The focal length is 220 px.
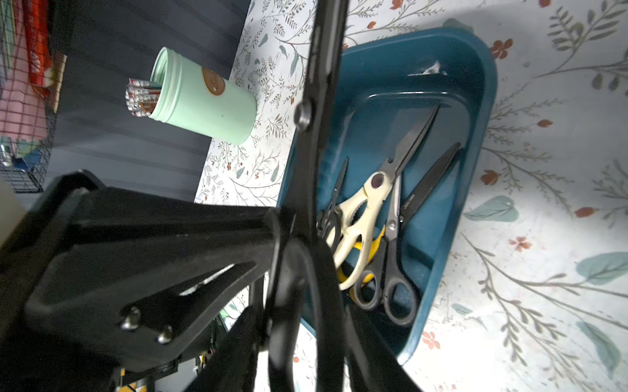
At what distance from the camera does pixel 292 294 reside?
0.274 ft

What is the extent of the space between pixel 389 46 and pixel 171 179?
1.914 feet

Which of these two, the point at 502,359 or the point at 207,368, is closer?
the point at 207,368

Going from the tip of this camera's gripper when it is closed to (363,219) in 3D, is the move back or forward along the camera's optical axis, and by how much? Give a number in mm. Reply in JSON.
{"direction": "forward", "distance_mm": 133}

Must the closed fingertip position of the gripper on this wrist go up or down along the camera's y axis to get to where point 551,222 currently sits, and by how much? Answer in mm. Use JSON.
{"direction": "up", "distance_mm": 31}

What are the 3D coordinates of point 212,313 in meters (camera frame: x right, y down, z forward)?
(-0.041, 0.050, 0.098)

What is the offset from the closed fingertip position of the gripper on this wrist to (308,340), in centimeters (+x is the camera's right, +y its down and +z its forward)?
(0.5, 12.5, 18.4)

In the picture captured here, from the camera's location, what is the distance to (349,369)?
0.279ft

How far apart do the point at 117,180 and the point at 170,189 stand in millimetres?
110

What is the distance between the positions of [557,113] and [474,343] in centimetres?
17.0

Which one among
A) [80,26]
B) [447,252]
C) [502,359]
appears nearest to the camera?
[447,252]

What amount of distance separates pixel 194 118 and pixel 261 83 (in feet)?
0.470

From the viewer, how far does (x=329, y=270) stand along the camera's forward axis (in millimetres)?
71

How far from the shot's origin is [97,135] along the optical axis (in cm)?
46.2

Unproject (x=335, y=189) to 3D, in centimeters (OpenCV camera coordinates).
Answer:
(3.8, -0.3, 26.8)

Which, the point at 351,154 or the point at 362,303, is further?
the point at 351,154

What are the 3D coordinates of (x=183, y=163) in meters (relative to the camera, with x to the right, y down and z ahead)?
(-0.319, -0.070, 0.581)

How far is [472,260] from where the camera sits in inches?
7.03

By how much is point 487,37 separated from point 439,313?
22.7 cm

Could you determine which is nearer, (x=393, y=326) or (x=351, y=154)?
(x=393, y=326)

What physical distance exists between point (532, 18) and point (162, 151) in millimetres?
647

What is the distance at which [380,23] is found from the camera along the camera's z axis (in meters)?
0.264

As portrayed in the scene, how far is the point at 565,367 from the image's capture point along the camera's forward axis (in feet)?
0.462

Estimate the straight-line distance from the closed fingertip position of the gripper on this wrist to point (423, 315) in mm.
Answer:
90

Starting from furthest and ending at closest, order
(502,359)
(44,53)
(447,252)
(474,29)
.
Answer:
(44,53) → (474,29) → (502,359) → (447,252)

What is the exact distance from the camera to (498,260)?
16.8cm

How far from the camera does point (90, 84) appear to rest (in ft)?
1.401
